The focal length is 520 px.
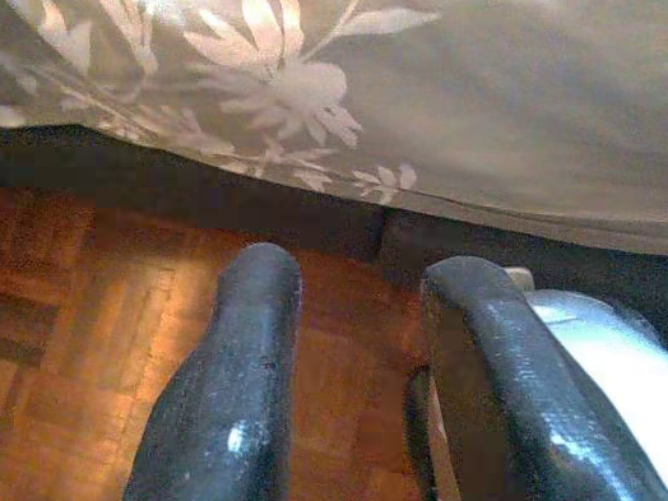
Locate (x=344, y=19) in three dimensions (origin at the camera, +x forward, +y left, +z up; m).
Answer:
(0.220, -0.004, 0.099)

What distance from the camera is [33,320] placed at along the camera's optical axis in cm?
64.4

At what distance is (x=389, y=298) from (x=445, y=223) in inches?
10.08

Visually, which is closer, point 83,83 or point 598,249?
point 83,83

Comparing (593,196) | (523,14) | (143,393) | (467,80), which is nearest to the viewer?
(523,14)

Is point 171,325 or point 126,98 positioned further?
point 171,325

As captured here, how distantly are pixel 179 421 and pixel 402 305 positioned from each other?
555 millimetres

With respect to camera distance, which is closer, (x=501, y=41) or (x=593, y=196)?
(x=501, y=41)

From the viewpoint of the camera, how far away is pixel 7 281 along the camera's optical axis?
65.6 cm

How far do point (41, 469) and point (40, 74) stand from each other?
507mm

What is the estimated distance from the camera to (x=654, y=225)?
30.2cm

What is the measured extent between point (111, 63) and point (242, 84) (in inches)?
2.82

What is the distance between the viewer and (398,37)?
0.723 ft

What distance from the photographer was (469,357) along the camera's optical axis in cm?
7.5

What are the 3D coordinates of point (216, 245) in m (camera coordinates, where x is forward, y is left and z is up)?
(0.644, 0.148, 0.006)

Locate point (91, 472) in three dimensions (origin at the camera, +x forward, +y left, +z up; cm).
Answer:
(60.2, 28.7, -26.2)

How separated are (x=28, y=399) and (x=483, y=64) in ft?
2.134

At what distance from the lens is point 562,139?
25.1cm

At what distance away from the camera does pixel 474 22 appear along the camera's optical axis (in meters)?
0.211

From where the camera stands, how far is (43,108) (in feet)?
1.154

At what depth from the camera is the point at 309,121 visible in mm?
276

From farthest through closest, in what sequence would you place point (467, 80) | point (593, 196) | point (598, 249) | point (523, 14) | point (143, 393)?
point (143, 393)
point (598, 249)
point (593, 196)
point (467, 80)
point (523, 14)

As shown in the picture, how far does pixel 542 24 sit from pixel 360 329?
1.438 feet
